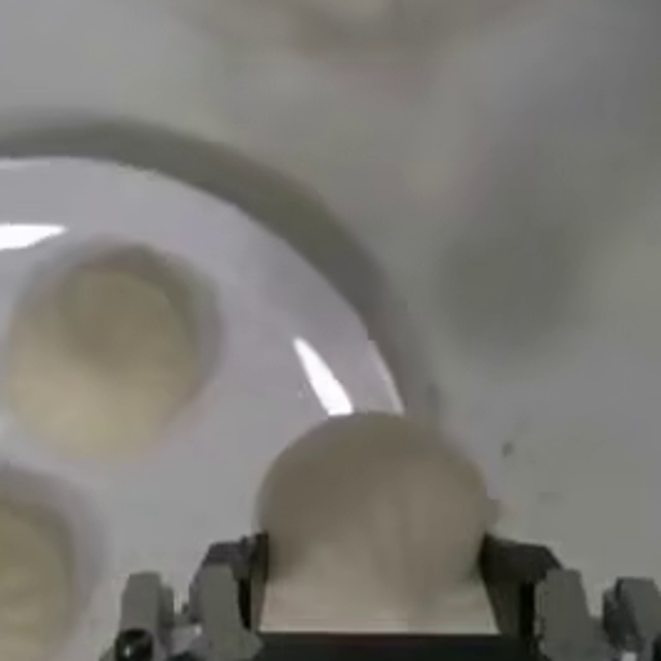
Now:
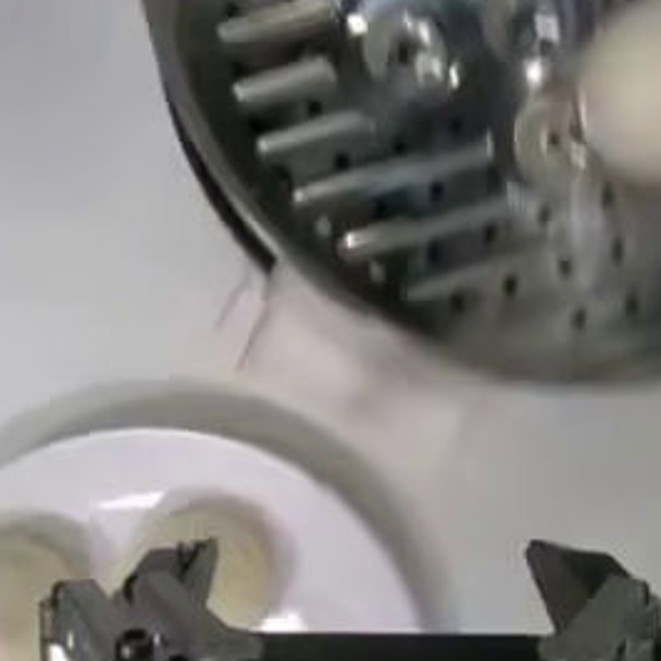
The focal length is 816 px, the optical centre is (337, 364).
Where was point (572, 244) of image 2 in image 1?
out of view
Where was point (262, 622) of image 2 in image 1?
[191, 409]
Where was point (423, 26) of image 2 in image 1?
out of view
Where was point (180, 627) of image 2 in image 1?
on the gripper
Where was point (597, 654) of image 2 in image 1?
on the gripper
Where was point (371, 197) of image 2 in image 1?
out of view
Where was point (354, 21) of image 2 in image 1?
out of view
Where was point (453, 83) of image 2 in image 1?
out of view
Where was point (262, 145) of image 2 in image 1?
out of view
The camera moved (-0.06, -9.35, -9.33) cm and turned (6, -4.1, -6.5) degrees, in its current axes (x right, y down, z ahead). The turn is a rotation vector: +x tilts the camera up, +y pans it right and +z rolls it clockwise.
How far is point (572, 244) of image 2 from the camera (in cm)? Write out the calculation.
In image 1: out of view, so can't triangulate
Depth by eye ≈ 33.6 cm
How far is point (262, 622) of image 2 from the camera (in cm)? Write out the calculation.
In image 1: (191, 409)
Lens distortion: small
Without the rotation = (191, 409) rotated by (-6, 4.1, 6.5) degrees = (240, 481)
Shift in y = 481 - 622 = -141 px
Pixels from centre = 481 - 364 = 117 px
Depth = (focal length × move down - pixels from centre × move ahead) / shift = (816 × (-9.35) - 117 × (-9.33)) / (-141) = (-7629.6 - (-1091.61)) / (-141) = -6537.99 / (-141) = 46.4 cm
